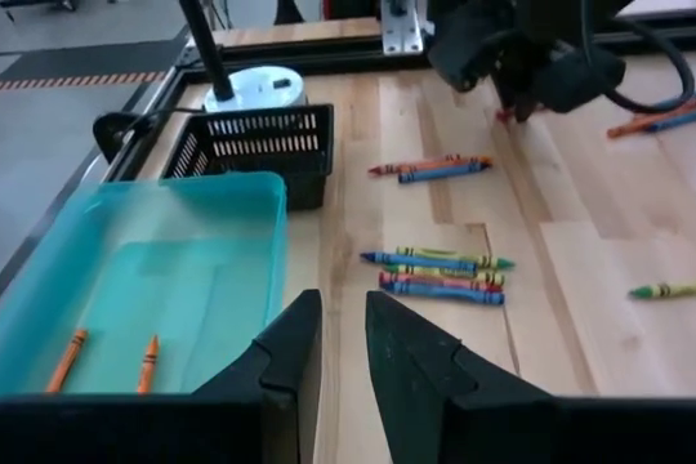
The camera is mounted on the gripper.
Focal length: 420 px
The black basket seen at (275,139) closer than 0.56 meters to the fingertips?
Yes

